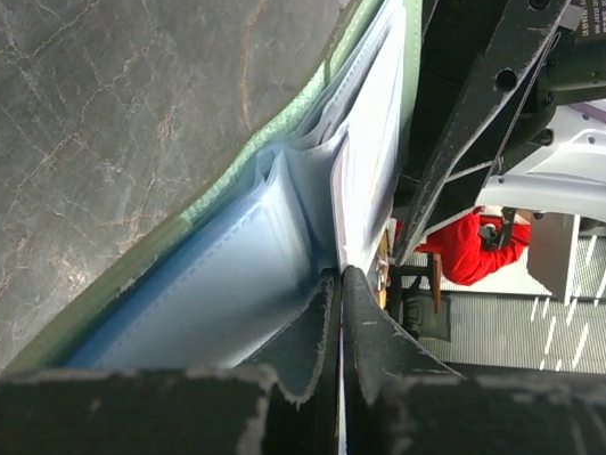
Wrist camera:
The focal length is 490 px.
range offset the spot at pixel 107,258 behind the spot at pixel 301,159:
11 cm
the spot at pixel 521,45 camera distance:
18 cm
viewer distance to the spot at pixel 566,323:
437 cm
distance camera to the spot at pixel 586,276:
474 cm
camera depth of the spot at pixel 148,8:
26 cm
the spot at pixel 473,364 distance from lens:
413 cm
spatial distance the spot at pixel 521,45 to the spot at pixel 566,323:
491 cm
